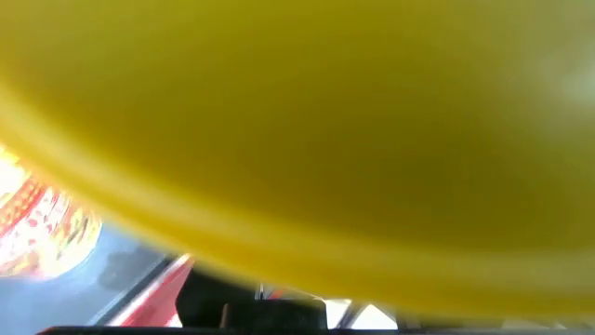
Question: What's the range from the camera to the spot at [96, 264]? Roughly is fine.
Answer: 19 centimeters

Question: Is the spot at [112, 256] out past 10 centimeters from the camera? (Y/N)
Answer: Y

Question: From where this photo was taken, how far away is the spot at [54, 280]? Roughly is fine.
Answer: 18 centimeters

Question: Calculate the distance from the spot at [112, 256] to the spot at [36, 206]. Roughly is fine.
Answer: 7 centimeters

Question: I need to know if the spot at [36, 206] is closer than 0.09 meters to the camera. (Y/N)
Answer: N

